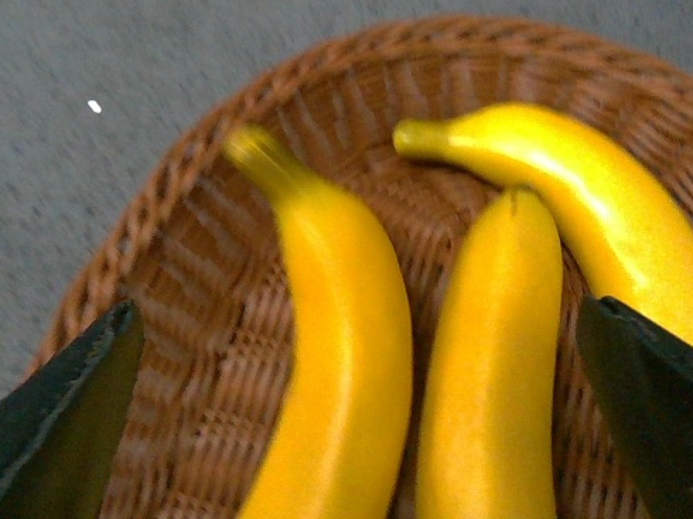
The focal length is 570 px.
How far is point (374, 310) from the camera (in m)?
0.198
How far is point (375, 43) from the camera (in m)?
0.238
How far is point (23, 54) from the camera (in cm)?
32.4
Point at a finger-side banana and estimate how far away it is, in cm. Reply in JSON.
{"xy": [485, 458], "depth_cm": 17.3}
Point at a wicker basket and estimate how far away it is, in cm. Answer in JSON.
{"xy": [190, 249], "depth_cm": 21.5}
